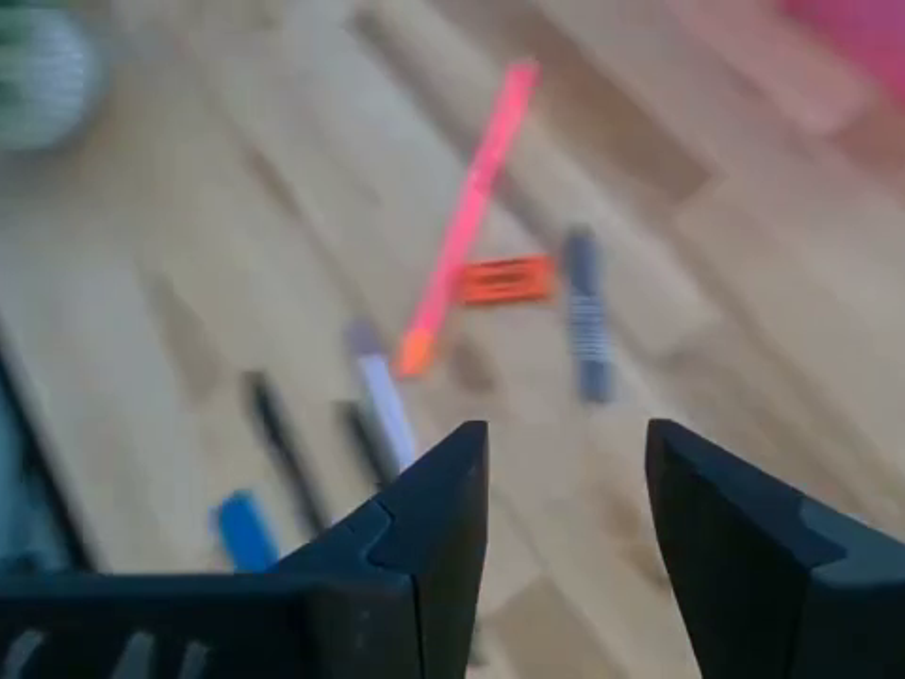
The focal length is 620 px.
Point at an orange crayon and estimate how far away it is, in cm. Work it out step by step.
Pixel: (504, 283)
Opposite edges: (459, 284), (553, 276)
Span in pixels = √((553 − 459)² + (284 − 276)²) = 94 px
Physical span ≈ 4.9 cm
Distance from the camera = focal length × physical span ÷ span in pixels = 620 × 4.9 ÷ 94 = 32.3 cm
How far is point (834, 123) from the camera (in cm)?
28.1
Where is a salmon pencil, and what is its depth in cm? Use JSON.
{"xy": [464, 215], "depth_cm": 32.6}
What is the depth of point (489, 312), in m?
0.314
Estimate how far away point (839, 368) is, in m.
0.263
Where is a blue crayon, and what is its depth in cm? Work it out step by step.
Pixel: (589, 340)
Opposite edges: (578, 226), (595, 403)
Span in pixels = √((595 − 578)² + (403 − 226)²) = 178 px
Physical span ≈ 8.8 cm
Distance from the camera = focal length × physical span ÷ span in pixels = 620 × 8.8 ÷ 178 = 30.7 cm
